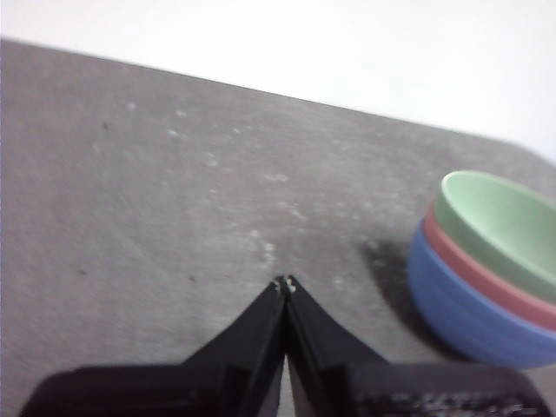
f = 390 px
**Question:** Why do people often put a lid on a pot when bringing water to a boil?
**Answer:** The lid traps heat so the water boils faster.

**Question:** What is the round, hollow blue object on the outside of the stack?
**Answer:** It is a bowl.

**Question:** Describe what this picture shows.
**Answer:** A stack of green, pink and blue bowls sits at the right side of a dark, worn surface, with a black gripper at the bottom of the view.

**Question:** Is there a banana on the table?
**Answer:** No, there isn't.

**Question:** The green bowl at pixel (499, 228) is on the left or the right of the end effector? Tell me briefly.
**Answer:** Going by the photo, right.

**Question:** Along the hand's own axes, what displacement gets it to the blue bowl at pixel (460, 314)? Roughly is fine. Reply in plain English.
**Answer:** Approximately 12 centimeters to the right, 9 centimeters down and 11 centimeters forward.

